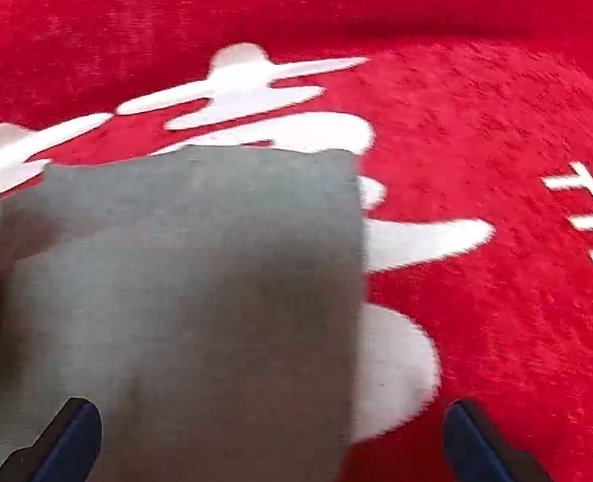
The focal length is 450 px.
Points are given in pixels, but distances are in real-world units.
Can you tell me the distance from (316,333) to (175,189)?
107 mm

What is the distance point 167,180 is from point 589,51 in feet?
1.20

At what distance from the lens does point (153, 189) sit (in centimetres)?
21.4

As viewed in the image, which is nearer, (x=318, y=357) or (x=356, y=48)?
(x=318, y=357)

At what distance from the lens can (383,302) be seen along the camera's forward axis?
164 mm

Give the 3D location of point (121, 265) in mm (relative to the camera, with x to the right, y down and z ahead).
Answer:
(-71, 9, 173)

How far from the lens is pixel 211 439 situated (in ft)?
0.40

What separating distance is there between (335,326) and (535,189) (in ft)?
0.42

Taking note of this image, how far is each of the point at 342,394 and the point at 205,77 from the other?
263 millimetres

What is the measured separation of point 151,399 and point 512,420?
0.392ft

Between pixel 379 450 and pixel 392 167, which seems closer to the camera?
pixel 379 450

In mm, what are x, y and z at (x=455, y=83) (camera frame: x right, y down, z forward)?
(105, -106, 271)

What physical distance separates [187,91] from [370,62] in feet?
0.44

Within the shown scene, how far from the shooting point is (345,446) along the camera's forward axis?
0.12 metres

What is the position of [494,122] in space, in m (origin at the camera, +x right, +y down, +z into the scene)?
(0.114, -0.070, 0.235)

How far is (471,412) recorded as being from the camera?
9.9cm

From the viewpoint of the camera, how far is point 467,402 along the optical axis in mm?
103

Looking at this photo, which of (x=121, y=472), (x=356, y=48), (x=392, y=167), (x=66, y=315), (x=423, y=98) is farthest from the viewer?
(x=356, y=48)

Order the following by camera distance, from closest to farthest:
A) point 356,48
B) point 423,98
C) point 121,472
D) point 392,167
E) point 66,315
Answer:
point 121,472 → point 66,315 → point 392,167 → point 423,98 → point 356,48

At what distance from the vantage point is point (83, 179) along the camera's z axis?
0.24 m

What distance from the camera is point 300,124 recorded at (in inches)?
10.05

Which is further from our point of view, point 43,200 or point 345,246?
point 43,200

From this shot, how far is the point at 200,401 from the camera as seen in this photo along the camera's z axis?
0.13 meters
